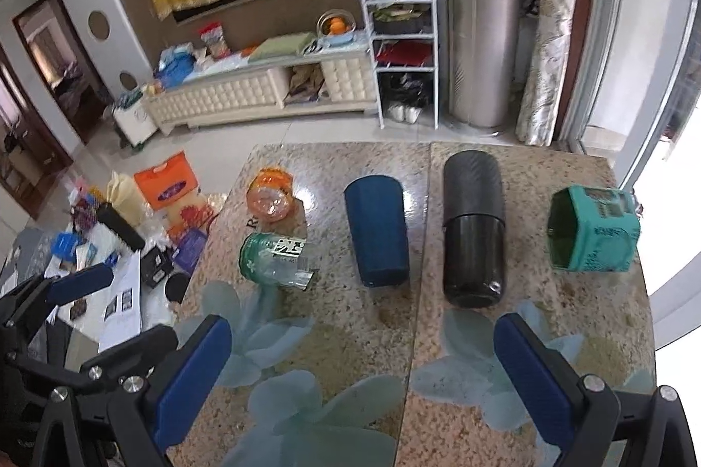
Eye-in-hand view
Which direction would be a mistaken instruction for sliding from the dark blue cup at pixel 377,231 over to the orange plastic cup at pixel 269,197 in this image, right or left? right
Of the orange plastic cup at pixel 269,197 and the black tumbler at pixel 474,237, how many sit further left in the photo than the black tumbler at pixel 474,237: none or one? one
